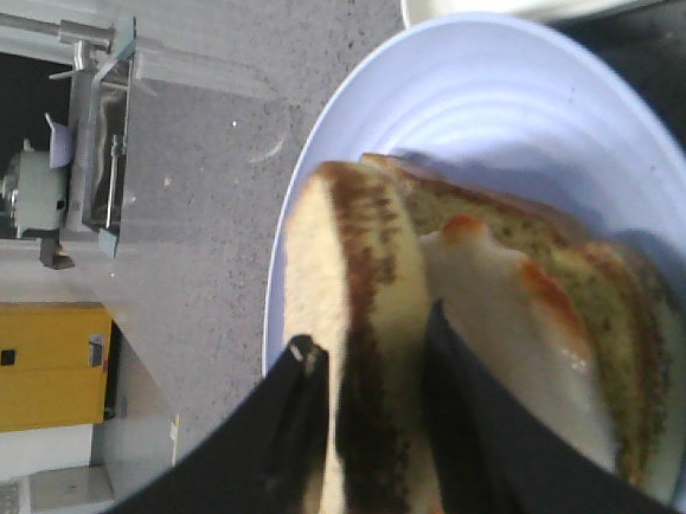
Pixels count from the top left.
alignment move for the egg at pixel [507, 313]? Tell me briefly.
That's 0.031 m right and 0.001 m up.
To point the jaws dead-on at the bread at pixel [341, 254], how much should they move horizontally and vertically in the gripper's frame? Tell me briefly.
It's 0.007 m left and 0.023 m up.
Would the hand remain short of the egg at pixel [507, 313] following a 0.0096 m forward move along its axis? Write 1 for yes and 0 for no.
1
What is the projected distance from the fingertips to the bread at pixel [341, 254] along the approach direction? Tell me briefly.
0.008 m ahead.
